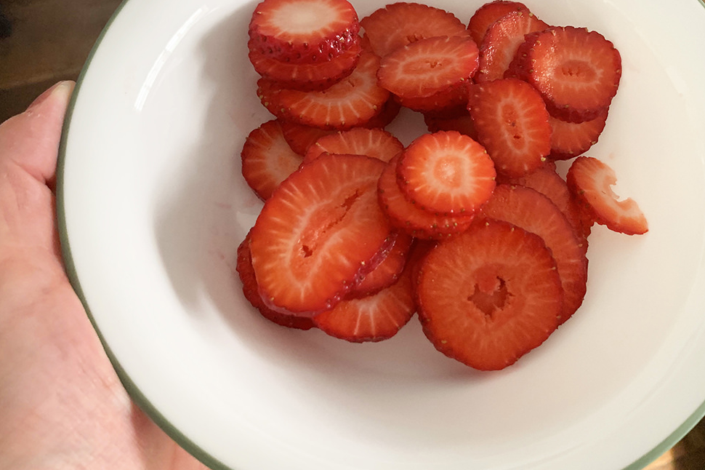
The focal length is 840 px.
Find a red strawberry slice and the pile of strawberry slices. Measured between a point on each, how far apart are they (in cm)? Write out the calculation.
Red strawberry slice: at (318, 233), depth ≈ 19.1 cm
Pile of strawberry slices: at (436, 187), depth ≈ 18.8 cm
Gap across the image ≈ 2.9 cm
Depth gap = 19.1 - 18.8 = 0.3 cm
Total distance = √(gap across the image² + depth gap²) = √(2.9² + 0.3²) = 2.9 cm
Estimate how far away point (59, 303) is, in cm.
18.2
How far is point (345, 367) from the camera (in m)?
0.200
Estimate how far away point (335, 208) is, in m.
0.194
